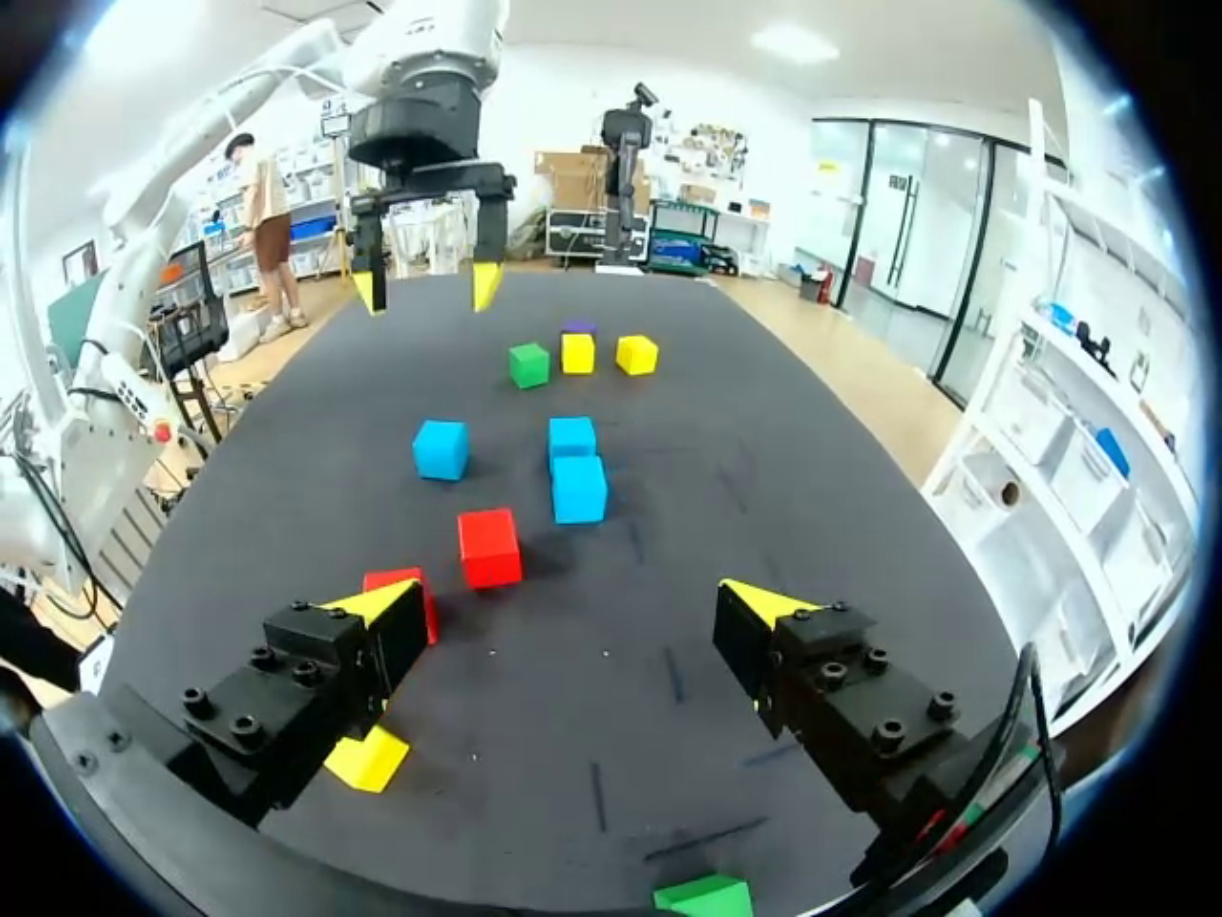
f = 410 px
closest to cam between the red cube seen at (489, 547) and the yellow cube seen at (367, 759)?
the yellow cube
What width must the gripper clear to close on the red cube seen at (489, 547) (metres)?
0.029 meters
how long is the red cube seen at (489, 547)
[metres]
0.042 meters
